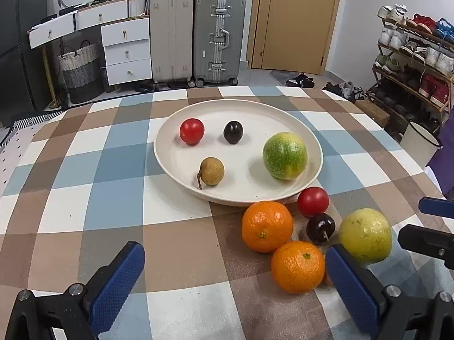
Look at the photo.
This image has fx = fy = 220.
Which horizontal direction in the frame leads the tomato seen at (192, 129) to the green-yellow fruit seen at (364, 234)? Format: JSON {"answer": "right"}
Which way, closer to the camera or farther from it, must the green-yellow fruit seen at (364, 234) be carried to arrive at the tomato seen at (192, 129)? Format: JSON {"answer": "farther"}
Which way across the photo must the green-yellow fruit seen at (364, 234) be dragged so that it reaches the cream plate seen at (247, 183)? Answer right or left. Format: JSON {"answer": "left"}
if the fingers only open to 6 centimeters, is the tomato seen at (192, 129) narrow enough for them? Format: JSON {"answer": true}
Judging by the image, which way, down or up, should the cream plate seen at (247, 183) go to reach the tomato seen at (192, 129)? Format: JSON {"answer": "up"}
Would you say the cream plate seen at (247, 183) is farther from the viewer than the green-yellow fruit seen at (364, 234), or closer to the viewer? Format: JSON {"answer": "farther"}
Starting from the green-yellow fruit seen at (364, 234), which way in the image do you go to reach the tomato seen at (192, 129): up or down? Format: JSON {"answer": "up"}
